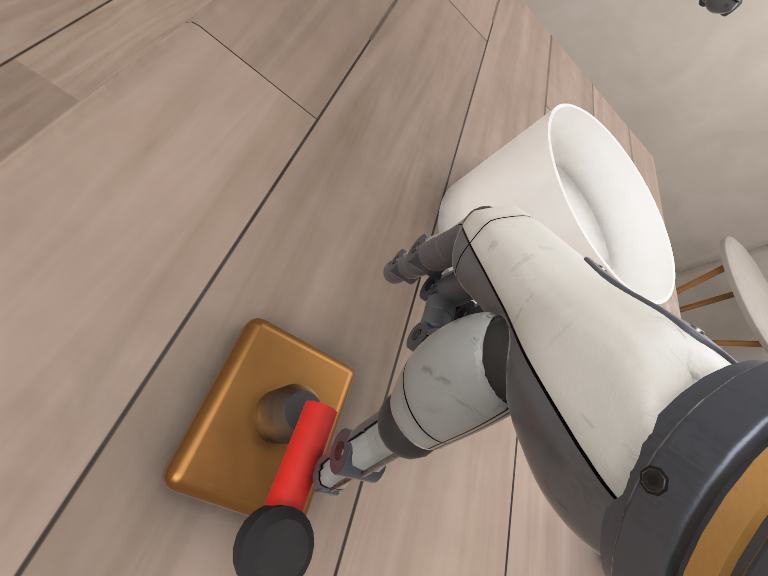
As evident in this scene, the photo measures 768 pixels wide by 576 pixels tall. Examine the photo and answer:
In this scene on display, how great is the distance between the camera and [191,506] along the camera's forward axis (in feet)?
0.671

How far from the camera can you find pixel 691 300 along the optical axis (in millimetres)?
2857

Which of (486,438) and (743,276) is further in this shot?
(743,276)

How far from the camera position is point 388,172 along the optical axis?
15.05 inches

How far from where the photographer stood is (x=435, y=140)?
448 mm

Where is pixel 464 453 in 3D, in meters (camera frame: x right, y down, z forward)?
(0.067, 0.138, 0.321)

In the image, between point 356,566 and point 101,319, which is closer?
point 101,319

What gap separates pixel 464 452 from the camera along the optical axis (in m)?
0.321

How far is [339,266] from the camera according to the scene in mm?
311

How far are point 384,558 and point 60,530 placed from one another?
0.592 ft

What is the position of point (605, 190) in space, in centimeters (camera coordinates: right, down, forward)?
(25.3, -11.1, 44.0)

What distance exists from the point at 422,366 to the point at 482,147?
46.3 centimetres

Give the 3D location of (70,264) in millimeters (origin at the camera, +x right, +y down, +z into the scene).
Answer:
(-170, -13, 209)

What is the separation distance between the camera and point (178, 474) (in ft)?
0.610

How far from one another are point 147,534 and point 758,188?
10.925 ft

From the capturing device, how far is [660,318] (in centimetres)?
7.7

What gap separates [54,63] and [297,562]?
4.407ft

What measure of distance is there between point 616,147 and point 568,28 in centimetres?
209.1

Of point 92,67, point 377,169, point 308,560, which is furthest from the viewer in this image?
point 92,67

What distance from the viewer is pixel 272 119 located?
32.1 cm

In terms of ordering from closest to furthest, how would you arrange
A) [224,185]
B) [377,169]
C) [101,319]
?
1. [101,319]
2. [224,185]
3. [377,169]

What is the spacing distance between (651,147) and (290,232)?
2.783 metres

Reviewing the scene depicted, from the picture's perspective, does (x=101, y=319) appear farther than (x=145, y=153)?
No
